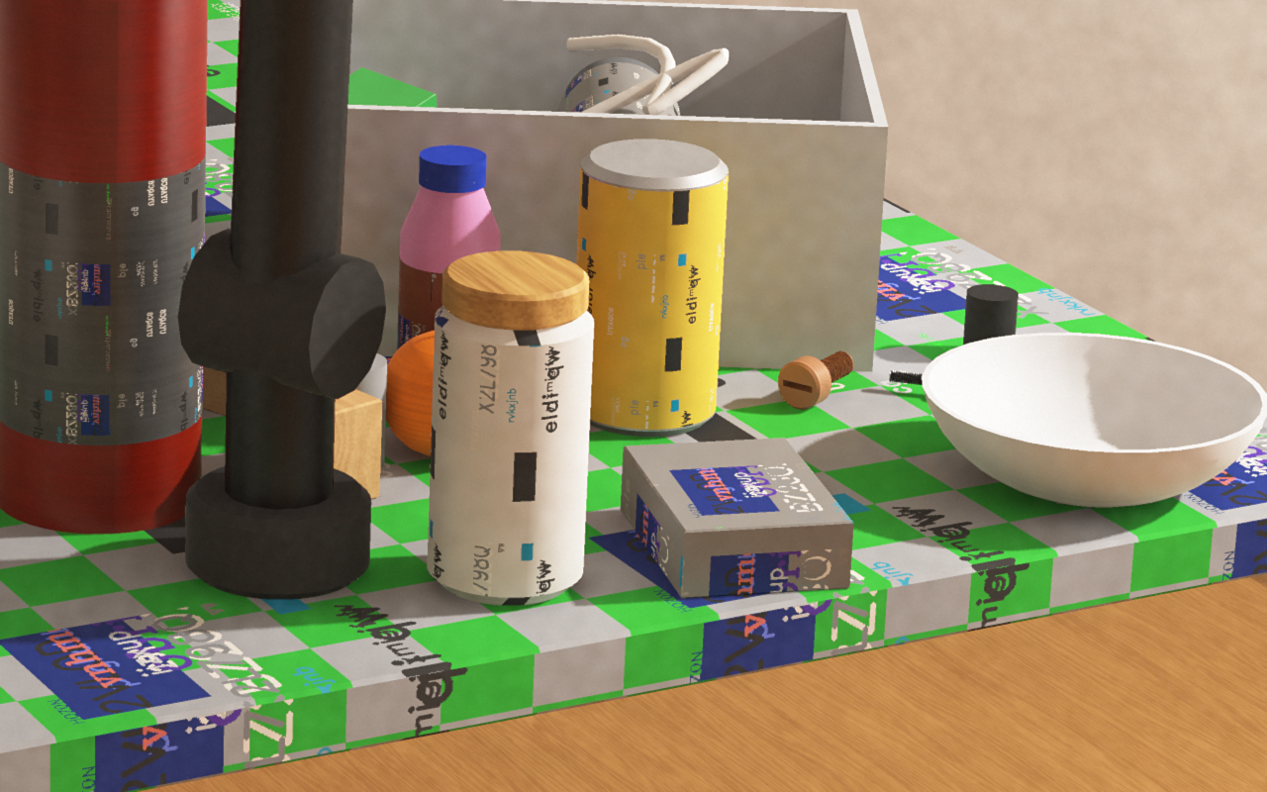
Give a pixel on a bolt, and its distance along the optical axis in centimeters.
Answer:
(812, 378), 221.8 centimeters

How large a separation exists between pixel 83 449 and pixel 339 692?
0.193 metres

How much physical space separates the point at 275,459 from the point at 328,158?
0.419ft

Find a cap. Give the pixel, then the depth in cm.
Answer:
(990,312), 229.0 cm

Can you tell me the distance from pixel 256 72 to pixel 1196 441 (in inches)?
19.37

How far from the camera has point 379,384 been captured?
6.943ft

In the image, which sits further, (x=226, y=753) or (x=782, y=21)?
(x=782, y=21)

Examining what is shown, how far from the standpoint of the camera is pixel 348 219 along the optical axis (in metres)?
2.247

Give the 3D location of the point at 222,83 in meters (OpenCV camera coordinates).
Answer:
(-0.226, -0.172, 2.676)

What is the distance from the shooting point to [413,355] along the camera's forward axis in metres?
2.127

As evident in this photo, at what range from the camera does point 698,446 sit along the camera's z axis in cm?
209.0

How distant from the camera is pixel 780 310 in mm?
2268

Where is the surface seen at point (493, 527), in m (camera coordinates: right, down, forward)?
(-0.057, 0.053, 1.976)

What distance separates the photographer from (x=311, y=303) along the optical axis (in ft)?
6.380

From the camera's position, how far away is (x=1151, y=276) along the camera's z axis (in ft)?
14.922

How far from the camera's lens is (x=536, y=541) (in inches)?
77.96

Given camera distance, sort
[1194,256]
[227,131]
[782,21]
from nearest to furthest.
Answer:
1. [782,21]
2. [227,131]
3. [1194,256]

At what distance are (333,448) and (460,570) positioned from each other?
7.4 centimetres

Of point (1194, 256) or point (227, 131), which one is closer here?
point (227, 131)
